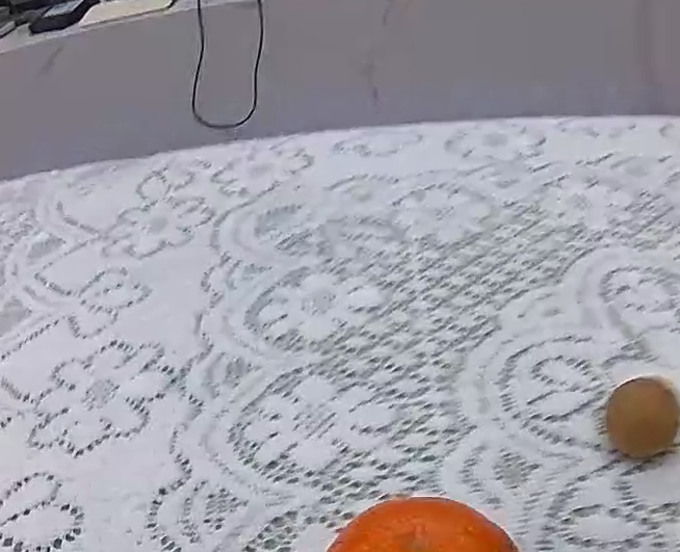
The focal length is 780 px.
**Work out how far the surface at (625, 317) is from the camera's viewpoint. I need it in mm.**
306 mm

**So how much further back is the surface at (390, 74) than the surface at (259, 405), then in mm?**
1217 mm

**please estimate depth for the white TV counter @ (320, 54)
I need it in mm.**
1485 mm

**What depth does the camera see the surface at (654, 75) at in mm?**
1475 mm

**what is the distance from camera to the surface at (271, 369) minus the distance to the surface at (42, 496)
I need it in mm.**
44 mm

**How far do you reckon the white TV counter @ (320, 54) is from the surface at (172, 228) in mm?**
1142 mm

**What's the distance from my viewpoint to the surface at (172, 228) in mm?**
420 mm

